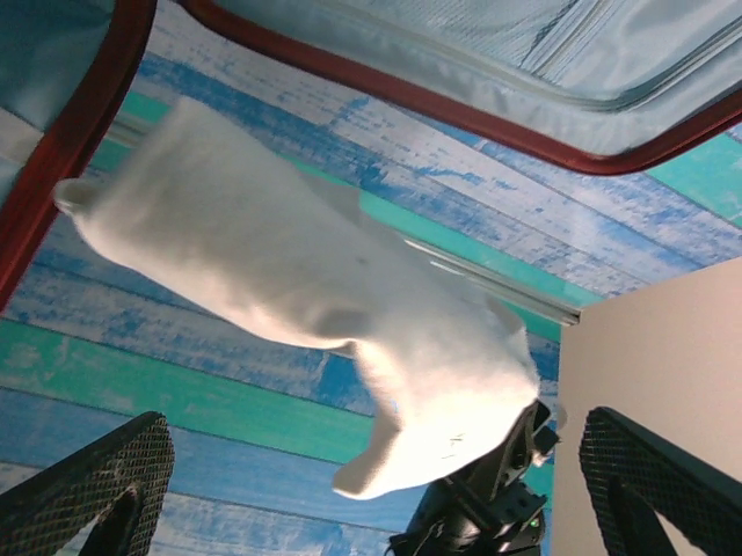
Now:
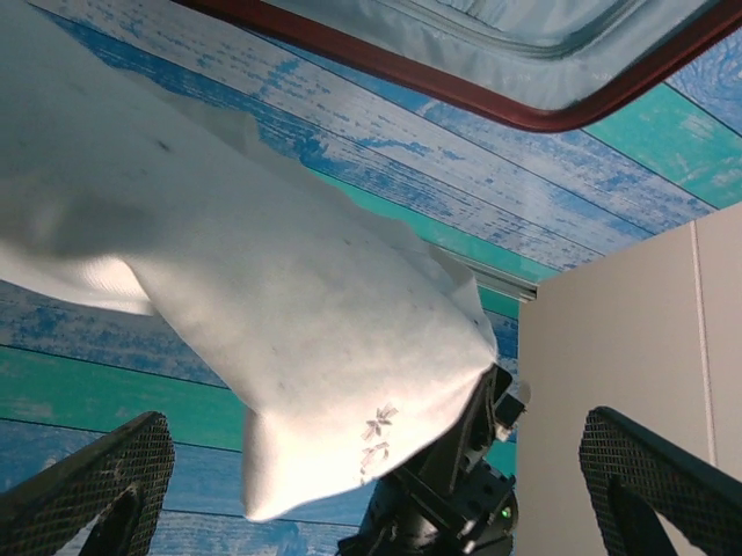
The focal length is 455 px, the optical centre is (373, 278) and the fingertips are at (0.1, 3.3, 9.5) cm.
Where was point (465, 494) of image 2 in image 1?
[503, 503]
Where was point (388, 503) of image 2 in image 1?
[437, 505]
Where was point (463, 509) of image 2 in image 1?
[501, 514]
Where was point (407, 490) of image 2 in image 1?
[455, 494]
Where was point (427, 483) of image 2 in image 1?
[472, 489]
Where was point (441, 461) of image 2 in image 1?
[485, 473]
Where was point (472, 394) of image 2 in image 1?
[515, 422]
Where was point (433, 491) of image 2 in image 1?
[477, 497]
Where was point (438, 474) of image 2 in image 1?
[483, 483]
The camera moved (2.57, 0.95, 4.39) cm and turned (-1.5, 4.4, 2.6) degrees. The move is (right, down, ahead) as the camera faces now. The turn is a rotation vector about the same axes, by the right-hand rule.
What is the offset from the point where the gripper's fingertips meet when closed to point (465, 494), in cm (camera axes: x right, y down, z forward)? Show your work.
Same point in image 1: (503, 503)
Lens distortion: too large to triangulate
Depth ≈ 27.2 cm
Right of the camera = (x − centre x) × depth / focal length = (465 − 373) × 27.2 / 455 = 5.5 cm
Down from the camera = (y − centre y) × depth / focal length = (494 − 278) × 27.2 / 455 = 12.9 cm
Offset = (right, down, depth) − fingertips = (5.5, 12.9, 27.2) − (0.1, 3.3, 9.5) = (5.4, 9.6, 17.7) cm
Between the fingers? no
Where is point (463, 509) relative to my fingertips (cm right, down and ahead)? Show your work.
Same point in image 1: (501, 514)
Lens distortion: small
With the camera's turn undone = (501, 514) rotated by (1.5, -4.4, -2.6) degrees = (473, 490)
Parallax in y = 490 − 509 = -19 px
Pixels from centre = 490 − 278 = 212 px
Depth = (focal length × move down − pixels from centre × move ahead) / parallax = (455 × 0.95 − 212 × 4.39) / (-19) = (432.25 − 930.68) / (-19) = -498.43 / (-19) = 26.2 cm
Right of the camera ≈ 5.3 cm
Down from the camera ≈ 13.4 cm
Offset = (right, down, depth) − fingertips = (5.3, 13.4, 26.2) − (0.1, 3.3, 9.5) = (5.2, 10.1, 16.7) cm
Between the fingers? no
